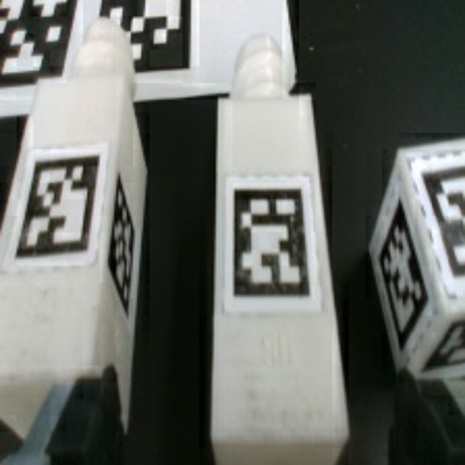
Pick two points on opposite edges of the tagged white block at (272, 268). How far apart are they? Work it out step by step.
Physical size ~ 2.9 cm
Endpoints: (216, 268), (329, 268)
Apparent size = 329 - 216 = 113 px
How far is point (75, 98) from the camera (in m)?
0.103
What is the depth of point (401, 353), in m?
0.103
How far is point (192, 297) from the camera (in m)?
0.118
